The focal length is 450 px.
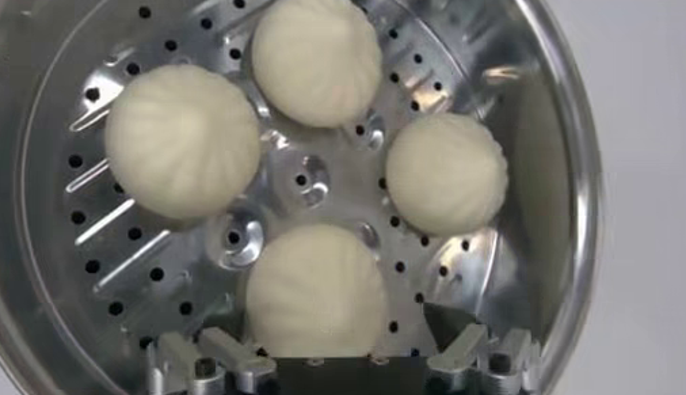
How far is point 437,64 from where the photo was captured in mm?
298

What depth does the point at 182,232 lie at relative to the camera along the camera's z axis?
0.229m

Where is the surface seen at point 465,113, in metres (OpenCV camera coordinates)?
(0.080, -0.055, 0.301)

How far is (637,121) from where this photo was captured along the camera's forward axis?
0.451 m

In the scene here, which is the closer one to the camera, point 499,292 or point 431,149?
point 431,149

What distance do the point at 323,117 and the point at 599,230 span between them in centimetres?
16.0

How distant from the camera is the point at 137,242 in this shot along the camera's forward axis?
0.220 metres

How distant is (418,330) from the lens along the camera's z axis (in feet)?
0.922

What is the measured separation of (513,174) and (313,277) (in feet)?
0.476

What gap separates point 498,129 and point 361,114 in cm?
10.0

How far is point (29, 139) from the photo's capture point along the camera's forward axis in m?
0.198

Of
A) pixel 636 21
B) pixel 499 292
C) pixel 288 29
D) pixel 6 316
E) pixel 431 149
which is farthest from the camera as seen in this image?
pixel 636 21

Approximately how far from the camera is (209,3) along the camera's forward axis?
0.837ft

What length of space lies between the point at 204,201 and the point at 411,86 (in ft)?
0.529

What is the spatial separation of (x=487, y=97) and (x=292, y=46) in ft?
0.462

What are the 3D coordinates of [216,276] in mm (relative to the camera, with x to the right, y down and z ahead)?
(-67, 42, 232)

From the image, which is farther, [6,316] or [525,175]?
[525,175]

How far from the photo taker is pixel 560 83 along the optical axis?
0.261m

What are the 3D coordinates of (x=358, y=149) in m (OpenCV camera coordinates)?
(0.009, -0.028, 0.273)

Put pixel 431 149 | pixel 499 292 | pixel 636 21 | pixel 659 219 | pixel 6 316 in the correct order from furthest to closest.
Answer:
pixel 636 21 → pixel 659 219 → pixel 499 292 → pixel 431 149 → pixel 6 316

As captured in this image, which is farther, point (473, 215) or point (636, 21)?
point (636, 21)

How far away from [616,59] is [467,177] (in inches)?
13.25

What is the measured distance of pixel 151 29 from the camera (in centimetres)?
24.0
